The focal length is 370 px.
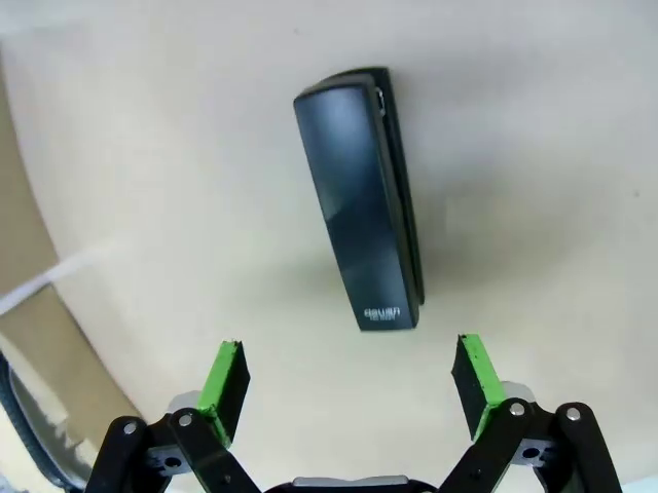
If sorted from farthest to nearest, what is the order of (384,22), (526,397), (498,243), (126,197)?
(126,197), (498,243), (384,22), (526,397)

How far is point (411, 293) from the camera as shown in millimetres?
159

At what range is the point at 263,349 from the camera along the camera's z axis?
0.242m

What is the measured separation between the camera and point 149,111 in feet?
0.643

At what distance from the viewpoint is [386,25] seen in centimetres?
14.8

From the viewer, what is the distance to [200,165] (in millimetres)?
201

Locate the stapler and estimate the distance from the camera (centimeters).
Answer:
(360, 200), 13.5 centimeters

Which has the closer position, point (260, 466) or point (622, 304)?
point (622, 304)

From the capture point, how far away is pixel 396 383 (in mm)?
224

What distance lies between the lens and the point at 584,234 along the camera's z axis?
0.158 metres

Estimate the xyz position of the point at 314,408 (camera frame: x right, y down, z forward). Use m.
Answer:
(-0.011, 0.109, 0.252)

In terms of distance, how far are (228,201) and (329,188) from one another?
0.090 meters

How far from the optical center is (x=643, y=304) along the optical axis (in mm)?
160

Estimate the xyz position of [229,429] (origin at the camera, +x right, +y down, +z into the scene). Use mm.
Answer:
(-32, 57, 111)

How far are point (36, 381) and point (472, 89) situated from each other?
376mm

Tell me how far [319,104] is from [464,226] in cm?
9.6

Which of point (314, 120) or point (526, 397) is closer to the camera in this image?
point (526, 397)

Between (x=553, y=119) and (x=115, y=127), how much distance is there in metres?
0.250
